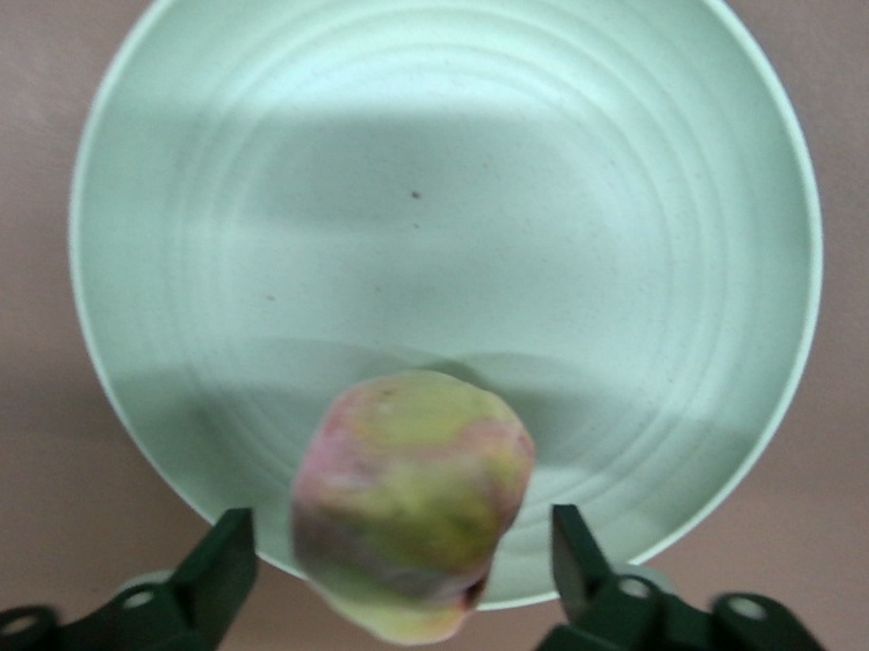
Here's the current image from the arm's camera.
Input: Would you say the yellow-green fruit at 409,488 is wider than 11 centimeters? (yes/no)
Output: no
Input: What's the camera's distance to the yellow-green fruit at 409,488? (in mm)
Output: around 128 millimeters
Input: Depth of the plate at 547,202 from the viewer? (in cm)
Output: around 16.4 centimeters
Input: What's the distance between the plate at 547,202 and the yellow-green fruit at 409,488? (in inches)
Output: around 3.8 inches
